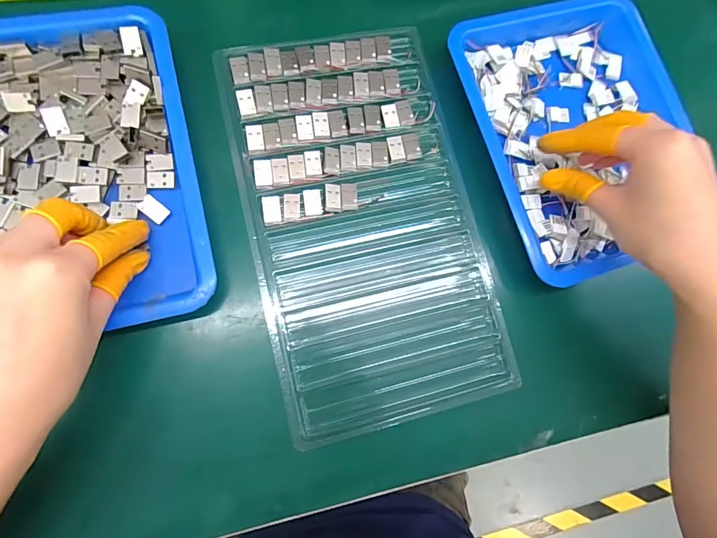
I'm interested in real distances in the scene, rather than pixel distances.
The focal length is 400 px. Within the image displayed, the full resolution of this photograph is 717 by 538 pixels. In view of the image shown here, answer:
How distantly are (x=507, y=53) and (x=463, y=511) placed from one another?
0.47 metres

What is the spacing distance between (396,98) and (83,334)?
0.857 feet

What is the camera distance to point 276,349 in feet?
0.90

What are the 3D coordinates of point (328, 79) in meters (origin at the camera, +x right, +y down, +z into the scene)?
(-0.023, -0.145, 0.305)

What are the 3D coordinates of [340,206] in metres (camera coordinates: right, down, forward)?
(-0.013, -0.045, 0.290)

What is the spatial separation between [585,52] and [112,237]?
39.1cm

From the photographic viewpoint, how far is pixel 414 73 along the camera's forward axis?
0.32m

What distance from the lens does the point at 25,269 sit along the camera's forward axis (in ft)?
0.60

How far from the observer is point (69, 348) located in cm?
19.6

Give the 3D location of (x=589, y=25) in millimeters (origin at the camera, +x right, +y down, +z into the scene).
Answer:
(197, -208, 341)

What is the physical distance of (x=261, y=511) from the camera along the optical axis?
0.838 feet

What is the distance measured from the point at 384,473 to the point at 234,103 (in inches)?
11.17

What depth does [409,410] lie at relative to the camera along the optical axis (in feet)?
0.91

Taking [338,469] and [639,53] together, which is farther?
[639,53]

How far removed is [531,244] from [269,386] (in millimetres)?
210

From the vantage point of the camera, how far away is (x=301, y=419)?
0.863 ft

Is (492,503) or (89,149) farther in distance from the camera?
(492,503)

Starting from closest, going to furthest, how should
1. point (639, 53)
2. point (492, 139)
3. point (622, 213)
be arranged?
point (622, 213) → point (492, 139) → point (639, 53)

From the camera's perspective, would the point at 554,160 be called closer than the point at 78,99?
No

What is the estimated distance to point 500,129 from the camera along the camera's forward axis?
0.32 meters

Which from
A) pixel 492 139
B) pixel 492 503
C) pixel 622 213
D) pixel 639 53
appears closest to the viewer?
pixel 622 213

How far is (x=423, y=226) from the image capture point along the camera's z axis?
0.30 m

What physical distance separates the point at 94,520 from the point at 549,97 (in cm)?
45.2
